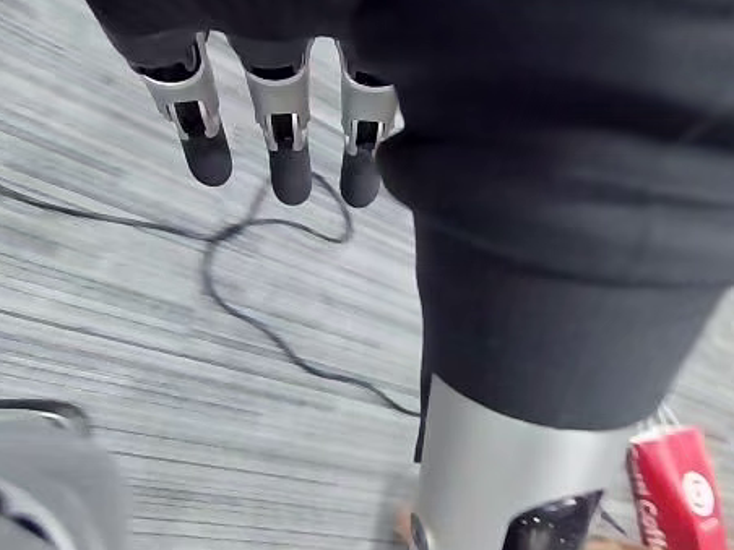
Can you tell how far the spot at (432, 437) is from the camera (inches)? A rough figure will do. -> The spot at (432, 437) sits about 3 in away.
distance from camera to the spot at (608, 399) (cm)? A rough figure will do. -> Depth: 7 cm.
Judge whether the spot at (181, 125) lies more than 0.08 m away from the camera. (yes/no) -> yes
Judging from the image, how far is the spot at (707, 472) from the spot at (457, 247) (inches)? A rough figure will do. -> 42 in
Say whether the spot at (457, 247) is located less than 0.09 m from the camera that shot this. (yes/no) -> yes
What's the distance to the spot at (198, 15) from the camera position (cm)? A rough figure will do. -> Roughly 8 cm.
